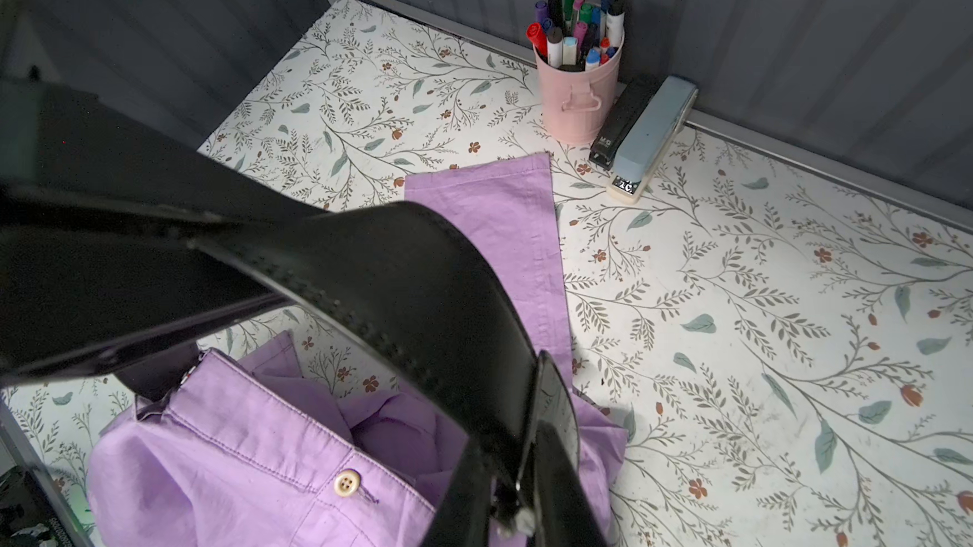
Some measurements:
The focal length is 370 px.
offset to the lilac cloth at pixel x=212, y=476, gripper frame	left by 0.200 meters; down by 0.154 meters; forward by 0.087 meters
